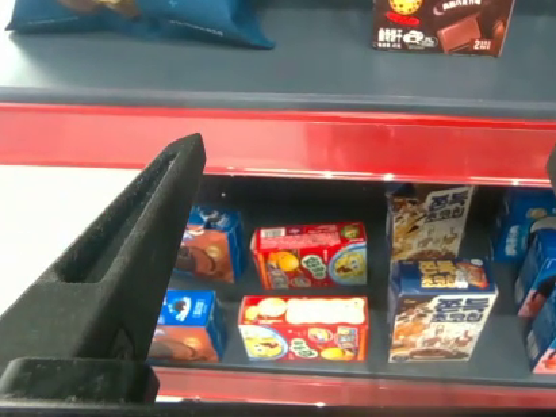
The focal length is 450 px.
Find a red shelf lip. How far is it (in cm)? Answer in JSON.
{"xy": [267, 144], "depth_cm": 28.1}
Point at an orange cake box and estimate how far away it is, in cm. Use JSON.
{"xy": [296, 328], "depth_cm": 52.6}
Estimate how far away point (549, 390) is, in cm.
55.6
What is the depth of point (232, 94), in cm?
28.1
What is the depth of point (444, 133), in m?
0.270
